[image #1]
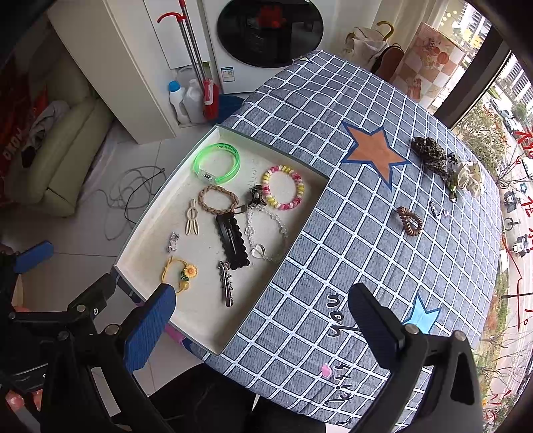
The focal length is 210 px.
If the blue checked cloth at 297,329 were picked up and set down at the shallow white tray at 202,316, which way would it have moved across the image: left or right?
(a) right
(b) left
(b)

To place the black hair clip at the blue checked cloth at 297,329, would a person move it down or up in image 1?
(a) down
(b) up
(a)

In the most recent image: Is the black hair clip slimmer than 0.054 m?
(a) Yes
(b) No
(a)

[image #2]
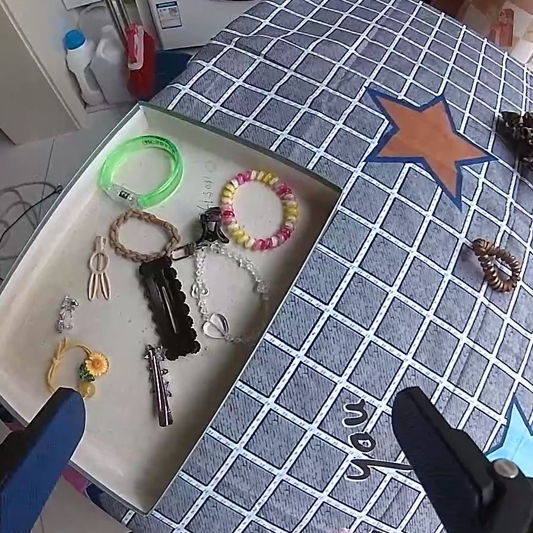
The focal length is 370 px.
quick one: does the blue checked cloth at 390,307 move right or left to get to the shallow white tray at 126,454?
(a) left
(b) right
(a)

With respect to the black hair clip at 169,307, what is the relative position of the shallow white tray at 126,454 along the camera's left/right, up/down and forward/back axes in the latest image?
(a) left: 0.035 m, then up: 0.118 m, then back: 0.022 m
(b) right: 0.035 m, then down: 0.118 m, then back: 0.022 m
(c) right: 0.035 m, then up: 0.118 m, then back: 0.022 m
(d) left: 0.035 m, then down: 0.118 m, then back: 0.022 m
(d)

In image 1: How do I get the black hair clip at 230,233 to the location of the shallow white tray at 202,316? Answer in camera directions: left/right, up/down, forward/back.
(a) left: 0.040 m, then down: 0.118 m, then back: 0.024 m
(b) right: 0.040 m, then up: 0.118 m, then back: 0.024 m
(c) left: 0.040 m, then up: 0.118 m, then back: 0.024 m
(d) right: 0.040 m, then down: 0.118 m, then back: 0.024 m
(a)

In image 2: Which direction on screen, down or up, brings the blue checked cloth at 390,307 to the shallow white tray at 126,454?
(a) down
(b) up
(a)

